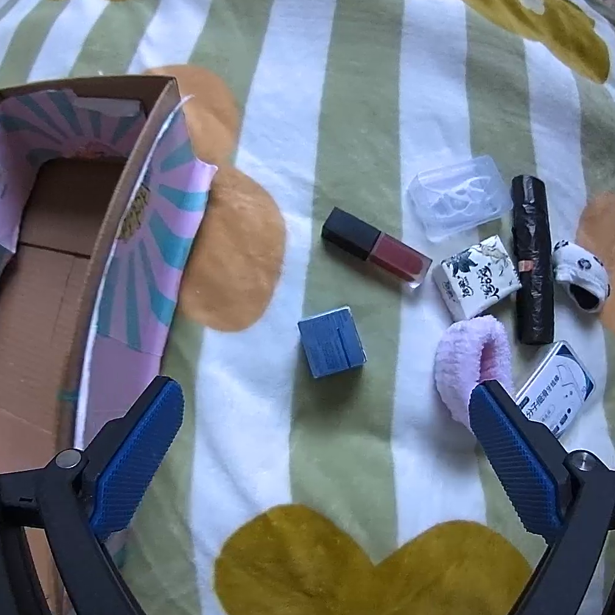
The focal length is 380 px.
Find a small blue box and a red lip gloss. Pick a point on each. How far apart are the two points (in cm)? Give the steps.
Small blue box: at (331, 340), depth: about 24.3 cm
Red lip gloss: at (377, 253), depth: about 27.7 cm
Gap in the image plane: about 6.9 cm
Depth gap = 27.7 - 24.3 = 3.4 cm
Distance = sqrt(gap in the image plane^2 + depth gap^2) = sqrt(6.9^2 + 3.4^2) = 7.7 cm
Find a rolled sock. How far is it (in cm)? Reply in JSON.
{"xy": [579, 272], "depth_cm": 28.0}
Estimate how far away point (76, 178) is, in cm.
27.4
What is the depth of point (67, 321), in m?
0.25
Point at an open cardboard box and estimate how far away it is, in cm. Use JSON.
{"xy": [24, 297], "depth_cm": 25.1}
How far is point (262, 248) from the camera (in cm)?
29.4
